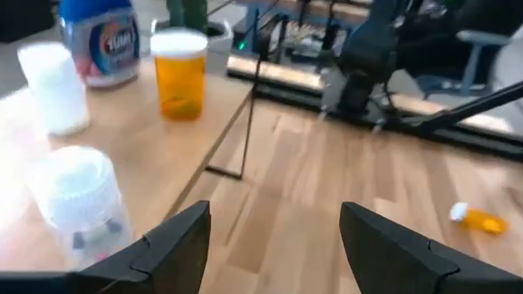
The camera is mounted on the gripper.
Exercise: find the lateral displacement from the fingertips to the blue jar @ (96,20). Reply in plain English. Just about 5.8 in left.
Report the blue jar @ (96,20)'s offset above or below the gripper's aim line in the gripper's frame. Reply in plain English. The up/down offset of the blue jar @ (96,20) from the tool axis, in the tool frame, is 3.4 in up.
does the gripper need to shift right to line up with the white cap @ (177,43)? no
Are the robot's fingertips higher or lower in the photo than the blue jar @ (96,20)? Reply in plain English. The robot's fingertips are lower in the photo.
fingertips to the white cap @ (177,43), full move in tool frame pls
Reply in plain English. You'd move 2.9 in left, 2.6 in up and 6.3 in forward.
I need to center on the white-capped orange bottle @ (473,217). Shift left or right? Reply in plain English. Easy: right.
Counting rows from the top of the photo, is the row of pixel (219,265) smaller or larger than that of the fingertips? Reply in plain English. The row number is larger for pixel (219,265).
